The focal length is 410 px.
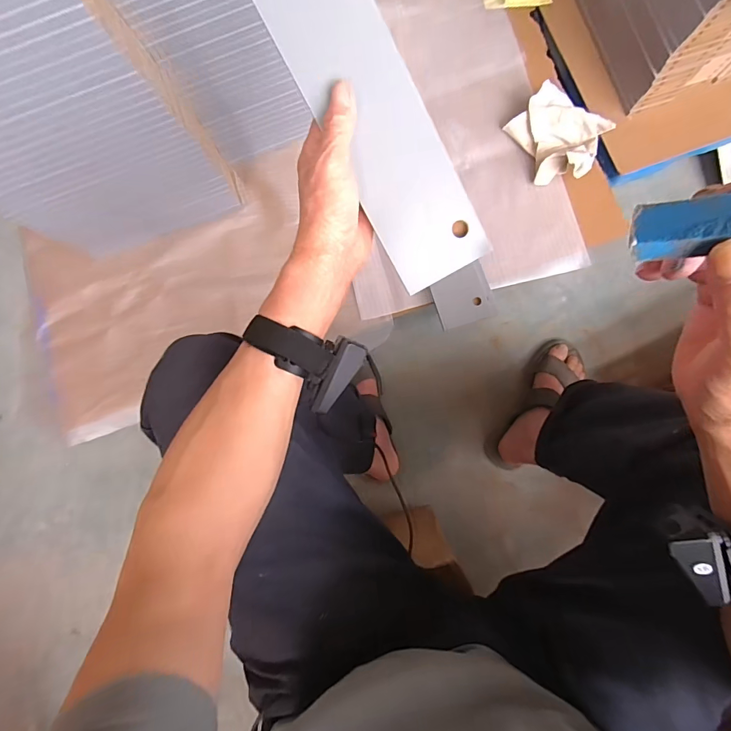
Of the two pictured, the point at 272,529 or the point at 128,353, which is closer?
the point at 272,529

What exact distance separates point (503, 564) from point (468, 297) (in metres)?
0.51

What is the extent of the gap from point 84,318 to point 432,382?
2.053ft

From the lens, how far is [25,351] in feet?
2.83

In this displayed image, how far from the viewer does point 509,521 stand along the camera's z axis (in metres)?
0.79

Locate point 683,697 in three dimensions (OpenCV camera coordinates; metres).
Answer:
(0.260, 0.269, 0.343)

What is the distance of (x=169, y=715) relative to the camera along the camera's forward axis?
204 millimetres

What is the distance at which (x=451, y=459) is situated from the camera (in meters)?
0.81

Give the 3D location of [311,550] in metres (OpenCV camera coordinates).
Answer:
(-0.048, 0.169, 0.391)

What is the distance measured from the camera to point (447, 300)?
0.65 meters

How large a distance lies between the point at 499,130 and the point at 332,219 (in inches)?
21.17

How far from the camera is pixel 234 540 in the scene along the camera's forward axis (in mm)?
299

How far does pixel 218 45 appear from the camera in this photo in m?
0.49

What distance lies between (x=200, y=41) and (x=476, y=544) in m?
0.89

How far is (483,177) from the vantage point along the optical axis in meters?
0.68

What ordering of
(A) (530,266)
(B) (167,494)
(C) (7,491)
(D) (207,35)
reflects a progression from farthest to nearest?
(C) (7,491) → (A) (530,266) → (D) (207,35) → (B) (167,494)

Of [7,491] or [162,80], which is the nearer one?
[162,80]

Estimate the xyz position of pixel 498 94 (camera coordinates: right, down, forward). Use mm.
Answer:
(237, -480, 694)

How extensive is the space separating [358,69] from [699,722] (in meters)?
0.59

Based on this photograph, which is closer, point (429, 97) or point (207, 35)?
point (207, 35)

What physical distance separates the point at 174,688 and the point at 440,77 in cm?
87.9

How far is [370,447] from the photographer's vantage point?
2.130 ft

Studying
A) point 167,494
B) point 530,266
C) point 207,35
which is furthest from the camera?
point 530,266
